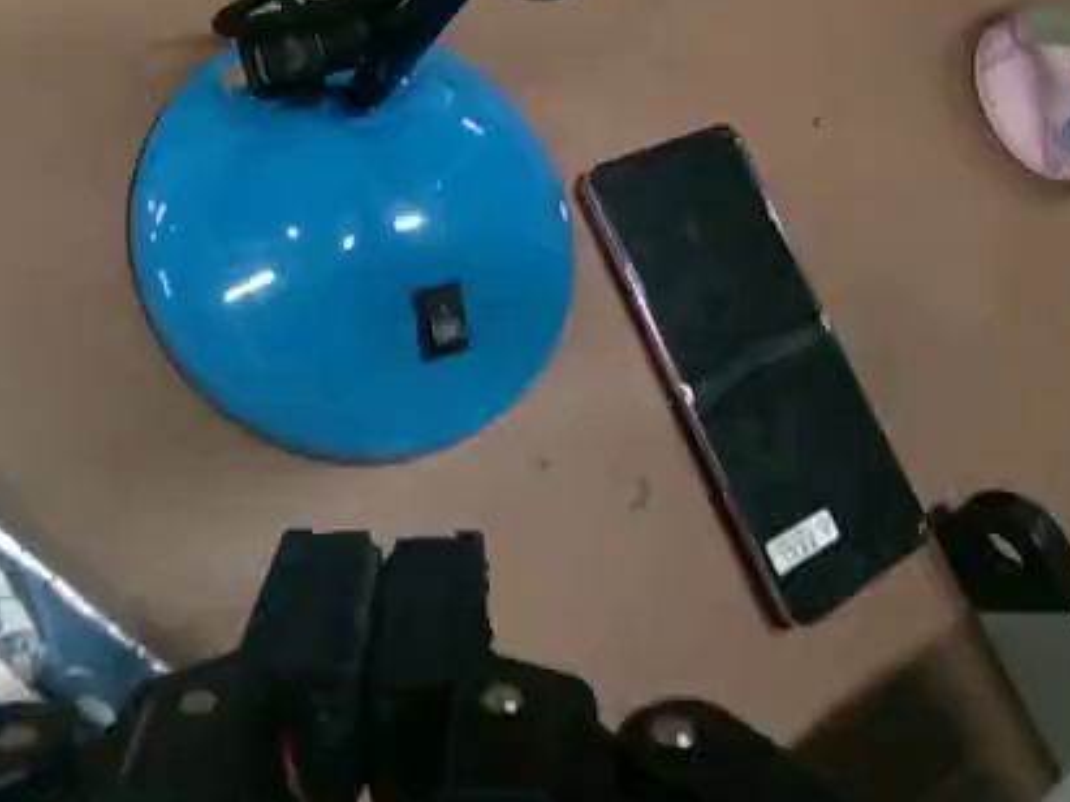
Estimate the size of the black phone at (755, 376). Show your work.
Physical size: about 16.8 cm
Opposite edges: (643, 149), (861, 588)
Apparent size = sqrt((861 - 643)^2 + (588 - 149)^2) = 490 px
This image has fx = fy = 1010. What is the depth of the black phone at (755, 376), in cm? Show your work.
Distance = focal length * physical size / apparent size = 1010 * 16.8 / 490 = 34.6 cm
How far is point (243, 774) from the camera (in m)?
0.088
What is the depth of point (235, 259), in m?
0.285
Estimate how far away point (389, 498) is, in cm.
29.4
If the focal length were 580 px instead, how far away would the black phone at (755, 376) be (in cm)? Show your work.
Distance = focal length * physical size / apparent size = 580 * 16.8 / 490 = 19.9 cm
